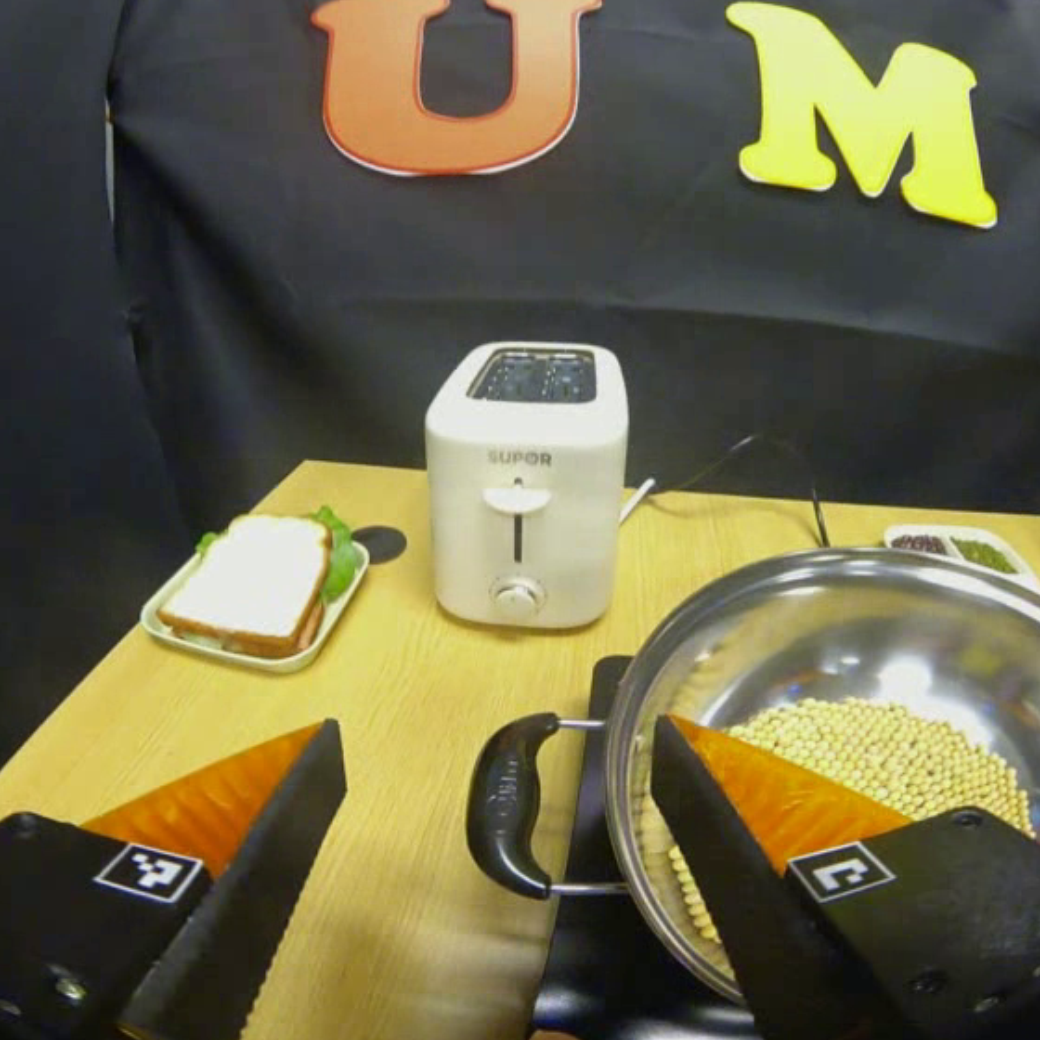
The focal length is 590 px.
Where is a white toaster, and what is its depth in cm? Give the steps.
Position in the image: (528, 415)
Edge pixels: (429, 485), (623, 485)
Size in the image = 623 - 429 = 194 px
Real size ≈ 10.8 cm
Depth = focal length * real size / size in the image = 590 * 10.8 / 194 = 32.8 cm
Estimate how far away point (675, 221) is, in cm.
53.7
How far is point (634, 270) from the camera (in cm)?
56.3
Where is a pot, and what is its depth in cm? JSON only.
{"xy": [883, 624], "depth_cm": 26.2}
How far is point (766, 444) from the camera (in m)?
0.622
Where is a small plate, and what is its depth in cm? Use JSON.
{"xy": [149, 619], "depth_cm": 33.2}
